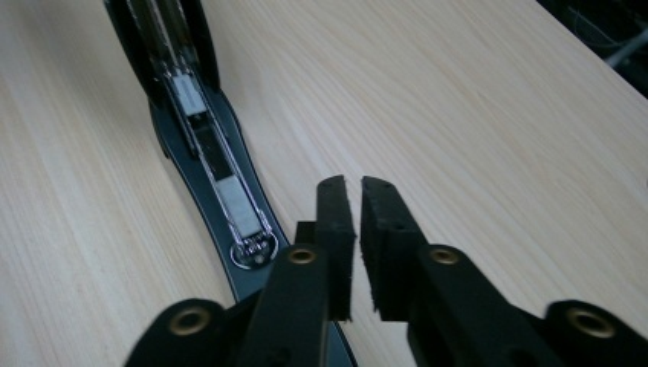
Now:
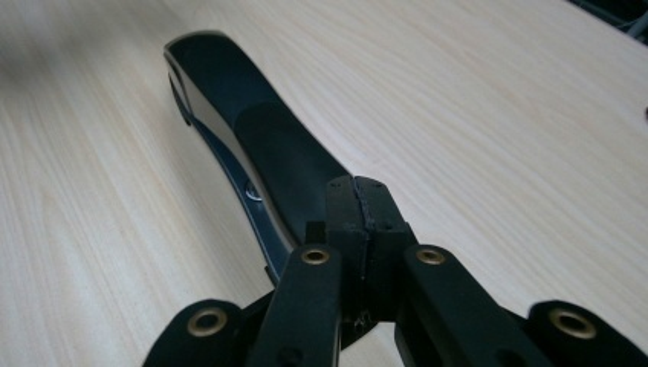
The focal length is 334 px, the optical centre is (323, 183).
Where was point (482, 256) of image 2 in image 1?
hidden
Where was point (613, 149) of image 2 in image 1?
[615, 222]
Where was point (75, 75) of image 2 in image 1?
[29, 75]
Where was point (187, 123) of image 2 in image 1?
[165, 156]
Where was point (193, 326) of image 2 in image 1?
on the gripper
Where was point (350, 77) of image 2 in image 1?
[355, 111]
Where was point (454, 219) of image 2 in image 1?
hidden
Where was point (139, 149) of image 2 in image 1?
[105, 182]
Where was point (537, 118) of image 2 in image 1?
[544, 180]
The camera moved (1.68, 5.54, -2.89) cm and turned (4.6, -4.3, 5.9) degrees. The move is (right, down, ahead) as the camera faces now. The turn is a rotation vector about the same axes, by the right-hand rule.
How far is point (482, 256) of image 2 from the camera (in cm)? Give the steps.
Match in image 1: hidden, so can't triangulate
Depth by eye ≈ 22.1 cm
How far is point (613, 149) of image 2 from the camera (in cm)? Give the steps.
Match in image 1: (615, 222)
Lens distortion: small
Without the rotation = (615, 222) rotated by (-4.6, 4.3, -5.9) degrees = (670, 219)
Disparity in y = 219 - 149 = 70 px
Pixels from centre = 219 - 183 = 36 px
Depth = (focal length × move down - pixels from centre × move ahead) / disparity = (334 × 5.54 - 36 × (-2.89)) / 70 = (1850.36 - (-104.04)) / 70 = 1954.4 / 70 = 27.9 cm
